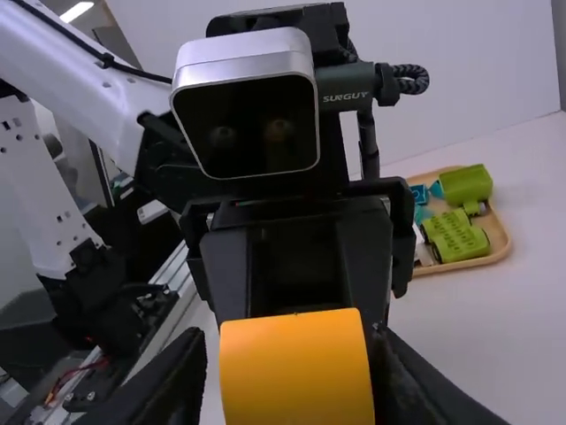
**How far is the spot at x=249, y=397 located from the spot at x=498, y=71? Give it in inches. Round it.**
31 in

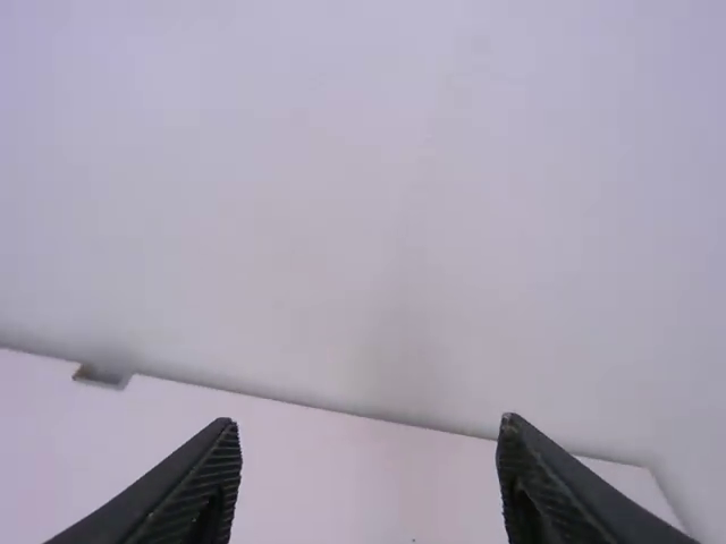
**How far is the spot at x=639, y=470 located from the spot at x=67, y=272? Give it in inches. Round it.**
33 in

